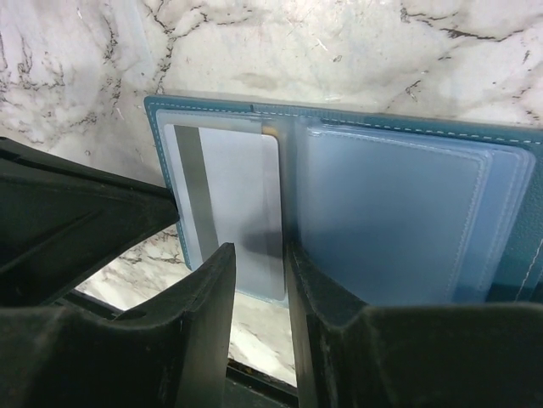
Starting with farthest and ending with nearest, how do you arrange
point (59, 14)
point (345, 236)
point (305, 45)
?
point (59, 14)
point (345, 236)
point (305, 45)

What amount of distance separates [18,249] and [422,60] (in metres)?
0.16

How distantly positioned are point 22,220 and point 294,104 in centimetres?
11.7

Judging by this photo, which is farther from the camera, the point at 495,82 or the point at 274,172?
the point at 274,172

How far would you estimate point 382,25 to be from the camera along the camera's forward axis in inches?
3.76

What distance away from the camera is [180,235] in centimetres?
19.1

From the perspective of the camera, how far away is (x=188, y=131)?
143 mm

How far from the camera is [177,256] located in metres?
0.21

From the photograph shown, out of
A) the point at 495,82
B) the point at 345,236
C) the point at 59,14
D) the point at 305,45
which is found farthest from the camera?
the point at 59,14

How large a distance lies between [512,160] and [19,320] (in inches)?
4.38

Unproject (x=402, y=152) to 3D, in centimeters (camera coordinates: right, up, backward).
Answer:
(4.1, 1.7, -10.5)

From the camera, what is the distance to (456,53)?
9.0 centimetres

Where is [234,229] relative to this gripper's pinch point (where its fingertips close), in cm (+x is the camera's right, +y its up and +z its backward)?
(-1.3, 0.9, -1.1)

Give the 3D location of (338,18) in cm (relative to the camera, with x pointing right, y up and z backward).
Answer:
(2.0, 5.7, -10.0)

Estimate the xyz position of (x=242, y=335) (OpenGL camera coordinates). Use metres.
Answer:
(-0.020, -0.083, -0.212)

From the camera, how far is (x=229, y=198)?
0.15 m

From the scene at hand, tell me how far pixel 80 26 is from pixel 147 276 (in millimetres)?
161

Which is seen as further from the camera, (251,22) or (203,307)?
(251,22)

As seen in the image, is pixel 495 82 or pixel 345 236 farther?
pixel 345 236

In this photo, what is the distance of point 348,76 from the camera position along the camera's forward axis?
0.350 ft

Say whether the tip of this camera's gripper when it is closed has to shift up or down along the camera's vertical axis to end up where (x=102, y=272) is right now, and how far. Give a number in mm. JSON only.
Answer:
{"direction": "down", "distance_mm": 37}

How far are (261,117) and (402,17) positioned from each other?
5.7cm

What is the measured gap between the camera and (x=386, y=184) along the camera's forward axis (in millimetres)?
112

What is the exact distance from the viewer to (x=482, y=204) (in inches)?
3.95

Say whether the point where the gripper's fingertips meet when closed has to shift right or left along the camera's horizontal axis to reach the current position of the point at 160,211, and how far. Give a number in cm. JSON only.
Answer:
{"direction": "left", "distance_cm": 4.9}

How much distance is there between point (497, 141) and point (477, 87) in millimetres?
16

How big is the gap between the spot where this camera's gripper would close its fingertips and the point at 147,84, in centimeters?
9.2
